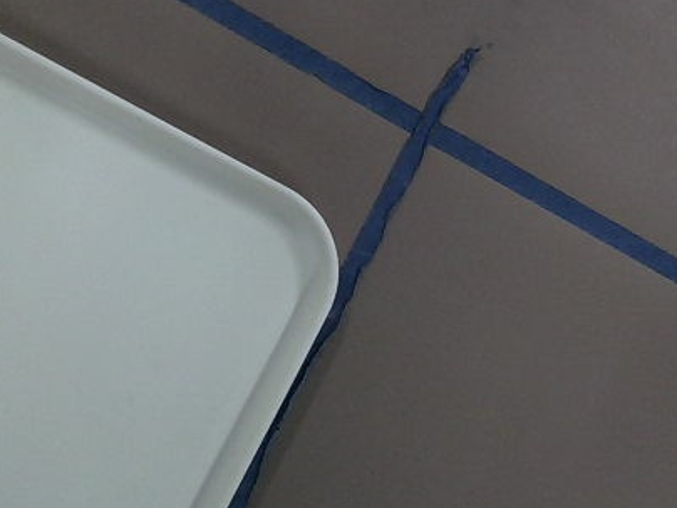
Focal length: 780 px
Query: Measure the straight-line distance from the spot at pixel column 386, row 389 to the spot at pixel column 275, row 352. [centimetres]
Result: 4.7 centimetres.
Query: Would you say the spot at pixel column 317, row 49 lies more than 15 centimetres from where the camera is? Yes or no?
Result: Yes.
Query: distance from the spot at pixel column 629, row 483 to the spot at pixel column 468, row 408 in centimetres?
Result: 7.9 centimetres.
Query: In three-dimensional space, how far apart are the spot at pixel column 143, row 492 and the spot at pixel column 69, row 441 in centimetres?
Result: 3.2 centimetres.
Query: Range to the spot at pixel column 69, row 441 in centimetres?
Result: 28.8 centimetres.
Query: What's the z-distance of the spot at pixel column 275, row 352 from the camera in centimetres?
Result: 29.7 centimetres.
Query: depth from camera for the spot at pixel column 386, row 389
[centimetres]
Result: 30.8 centimetres.
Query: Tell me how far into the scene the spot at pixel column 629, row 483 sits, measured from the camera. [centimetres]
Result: 32.4 centimetres.
